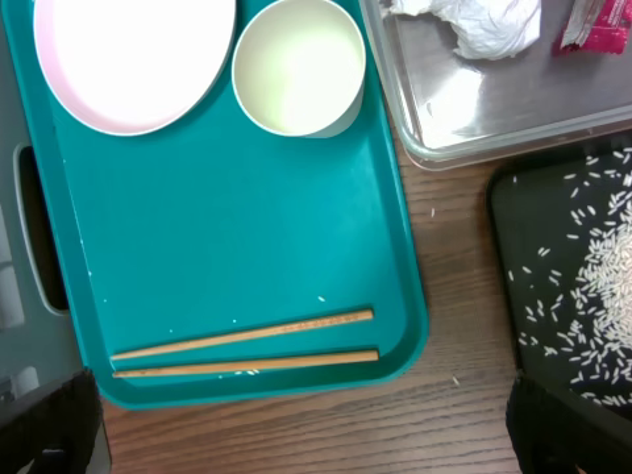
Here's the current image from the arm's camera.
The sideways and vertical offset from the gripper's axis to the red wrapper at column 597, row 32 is 0.158 m right and 0.076 m up.
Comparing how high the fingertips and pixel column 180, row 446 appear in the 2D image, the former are higher.
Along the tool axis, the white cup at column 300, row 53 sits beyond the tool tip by 0.190 m.
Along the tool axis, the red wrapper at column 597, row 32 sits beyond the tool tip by 0.183 m.
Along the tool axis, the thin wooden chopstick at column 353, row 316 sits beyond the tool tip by 0.197 m.
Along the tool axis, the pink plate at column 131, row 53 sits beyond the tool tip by 0.313 m.
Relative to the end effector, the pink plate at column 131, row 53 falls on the left.
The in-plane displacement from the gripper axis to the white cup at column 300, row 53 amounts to 0.002 m left and 0.065 m up.
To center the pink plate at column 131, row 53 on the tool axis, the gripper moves 0.145 m left and 0.062 m up.
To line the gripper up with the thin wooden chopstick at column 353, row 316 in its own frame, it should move 0.038 m right and 0.119 m down.
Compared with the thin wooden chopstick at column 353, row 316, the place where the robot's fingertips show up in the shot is lower.
